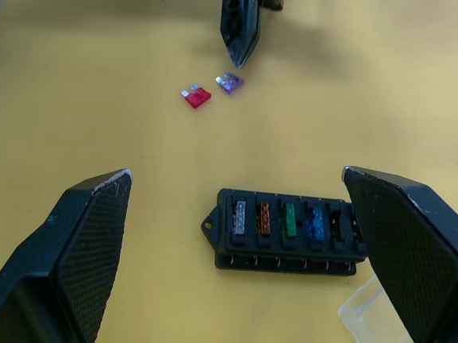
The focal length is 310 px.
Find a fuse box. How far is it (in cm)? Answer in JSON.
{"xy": [285, 229], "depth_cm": 18.7}
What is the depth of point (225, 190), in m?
0.212
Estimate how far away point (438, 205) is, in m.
0.069
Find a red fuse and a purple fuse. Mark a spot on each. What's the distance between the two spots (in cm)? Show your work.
Red fuse: pixel (197, 97), depth ≈ 25.3 cm
Purple fuse: pixel (231, 82), depth ≈ 26.6 cm
Difference in the image plane ≈ 3.2 cm
Depth difference = 26.6 − 25.3 = 1.3 cm
Total distance = √(difference in the image plane² + depth difference²) = √(3.2² + 1.3²) = 3.5 cm
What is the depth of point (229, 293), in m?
0.197
